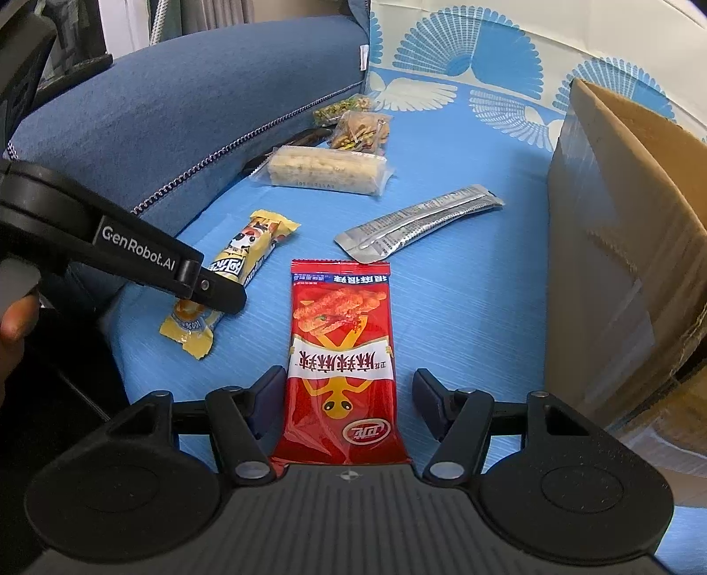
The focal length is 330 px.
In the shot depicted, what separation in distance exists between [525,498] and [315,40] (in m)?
0.521

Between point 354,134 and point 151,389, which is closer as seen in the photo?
point 151,389

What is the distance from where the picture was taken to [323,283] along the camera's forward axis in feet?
0.614

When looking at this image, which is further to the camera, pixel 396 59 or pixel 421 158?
pixel 396 59

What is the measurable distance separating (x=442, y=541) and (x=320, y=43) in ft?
1.730

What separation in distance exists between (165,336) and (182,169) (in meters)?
0.164

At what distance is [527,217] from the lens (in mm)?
266

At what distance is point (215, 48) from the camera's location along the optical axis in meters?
0.253

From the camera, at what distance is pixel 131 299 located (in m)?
0.209

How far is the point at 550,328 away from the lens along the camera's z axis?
178 mm

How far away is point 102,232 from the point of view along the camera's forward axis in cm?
9.2

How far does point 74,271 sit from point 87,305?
0.096 ft

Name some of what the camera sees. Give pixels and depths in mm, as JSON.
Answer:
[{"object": "red spicy snack packet", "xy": [342, 354], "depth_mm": 150}]

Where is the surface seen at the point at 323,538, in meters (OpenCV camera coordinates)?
(-0.004, 0.037, 0.040)

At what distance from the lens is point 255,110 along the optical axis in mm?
319

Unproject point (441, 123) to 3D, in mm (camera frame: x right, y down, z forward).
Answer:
(135, -249, 424)

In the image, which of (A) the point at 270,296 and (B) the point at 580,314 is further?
(A) the point at 270,296

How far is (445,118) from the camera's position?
0.441 metres
